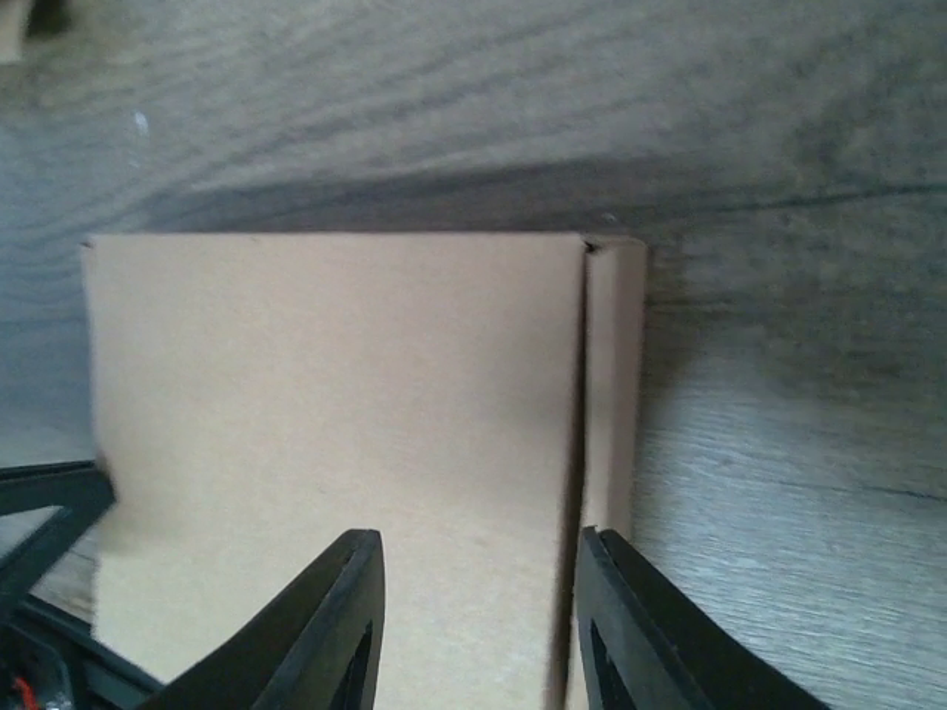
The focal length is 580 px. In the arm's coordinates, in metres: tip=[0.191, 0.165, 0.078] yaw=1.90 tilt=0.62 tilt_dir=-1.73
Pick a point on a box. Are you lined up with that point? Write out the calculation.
Box: at (301, 388)
Where the gripper would land if lowered vertically: (562, 496)
Error right in the image: about -0.078 m
Error up in the image: about 0.015 m
Image right, in the arm's axes = (cos(yaw), sin(yaw)) = (cos(1.90), sin(1.90)) = (-0.323, 0.946)
Image up, in the arm's axes = (-sin(yaw), cos(yaw)) = (-0.946, -0.323)
Move = error right * image right + error up * image up = -0.078 * (-0.323, 0.946) + 0.015 * (-0.946, -0.323) = (0.011, -0.079) m
Target = tip + move = (0.191, 0.165) + (0.011, -0.079) = (0.202, 0.086) m
Length of the move = sqrt(0.011^2 + (-0.079)^2) = 0.080 m
Lined up (within 0.02 m)? 0.080 >= 0.02, so no
